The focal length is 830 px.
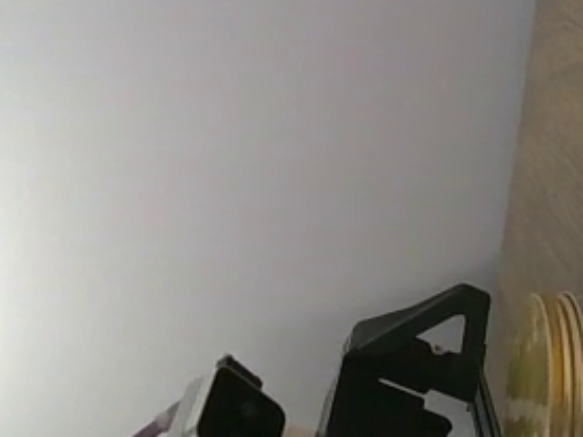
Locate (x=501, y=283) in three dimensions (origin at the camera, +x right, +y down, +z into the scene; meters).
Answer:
(0.179, 0.056, 0.690)

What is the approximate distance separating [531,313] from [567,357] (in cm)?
4.1

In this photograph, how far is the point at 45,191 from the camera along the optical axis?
778 millimetres

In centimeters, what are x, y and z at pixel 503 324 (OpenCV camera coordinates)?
(17.7, 8.8, 67.3)

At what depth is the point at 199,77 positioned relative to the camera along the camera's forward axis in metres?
0.733

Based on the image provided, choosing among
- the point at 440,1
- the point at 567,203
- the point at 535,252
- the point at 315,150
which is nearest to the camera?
the point at 567,203

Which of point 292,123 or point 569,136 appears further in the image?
point 292,123

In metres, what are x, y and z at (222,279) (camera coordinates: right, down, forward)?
(-0.065, 0.059, 0.795)

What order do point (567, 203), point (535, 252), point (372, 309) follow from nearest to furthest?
point (567, 203) → point (535, 252) → point (372, 309)

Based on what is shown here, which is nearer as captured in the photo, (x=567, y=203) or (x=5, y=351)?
(x=567, y=203)

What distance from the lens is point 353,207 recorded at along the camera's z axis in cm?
76.1

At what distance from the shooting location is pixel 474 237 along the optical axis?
2.498 ft

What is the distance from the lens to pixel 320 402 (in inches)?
32.73

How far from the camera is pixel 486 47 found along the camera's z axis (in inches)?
27.75

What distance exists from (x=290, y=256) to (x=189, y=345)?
0.463 feet

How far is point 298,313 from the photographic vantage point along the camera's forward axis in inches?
31.57

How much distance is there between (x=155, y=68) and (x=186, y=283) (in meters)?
0.205

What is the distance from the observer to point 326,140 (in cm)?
74.2

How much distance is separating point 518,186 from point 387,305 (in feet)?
0.654

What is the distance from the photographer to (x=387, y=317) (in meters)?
0.383

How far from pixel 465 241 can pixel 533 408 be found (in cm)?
50.3

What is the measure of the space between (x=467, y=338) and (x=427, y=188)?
39.9 centimetres

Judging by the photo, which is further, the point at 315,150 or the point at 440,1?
the point at 315,150
